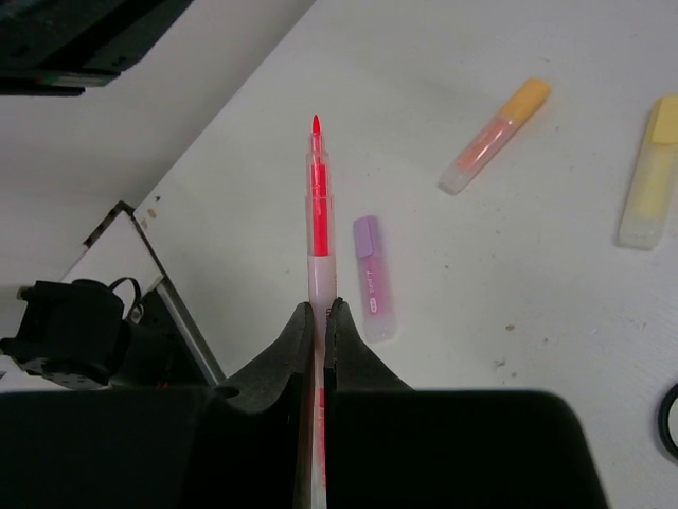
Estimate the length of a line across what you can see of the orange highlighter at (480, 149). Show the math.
Actual size ≈ 12.1 cm
Opposite edges: (443, 189), (543, 82)
Size in the image = √((543 − 443)² + (189 − 82)²) = 146 px
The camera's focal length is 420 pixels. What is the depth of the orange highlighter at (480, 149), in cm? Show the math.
Distance = focal length × actual size / size in the image = 420 × 12.1 / 146 = 34.8 cm
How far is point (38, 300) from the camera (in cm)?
34.1
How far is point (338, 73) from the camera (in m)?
0.523
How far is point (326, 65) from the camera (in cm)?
54.3
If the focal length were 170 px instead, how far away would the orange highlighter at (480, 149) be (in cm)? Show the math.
Distance = focal length × actual size / size in the image = 170 × 12.1 / 146 = 14.1 cm
